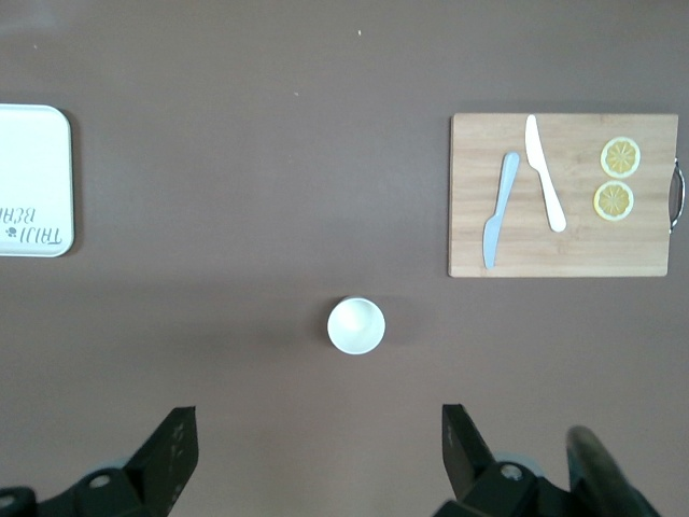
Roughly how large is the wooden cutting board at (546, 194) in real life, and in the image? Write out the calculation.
Actual span ≈ 32.5 cm
Edge pixels: (450, 194), (668, 194)
Span in the image = 668 - 450 = 218 px
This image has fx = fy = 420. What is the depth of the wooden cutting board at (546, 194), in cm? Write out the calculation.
Depth = focal length · actual span / span in the image = 420 · 32.5 / 218 = 62.6 cm
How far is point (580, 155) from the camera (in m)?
0.607
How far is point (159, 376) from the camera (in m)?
0.647
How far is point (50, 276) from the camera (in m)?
0.632
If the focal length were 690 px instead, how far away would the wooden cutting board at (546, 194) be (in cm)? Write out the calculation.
Depth = focal length · actual span / span in the image = 690 · 32.5 / 218 = 102.9 cm
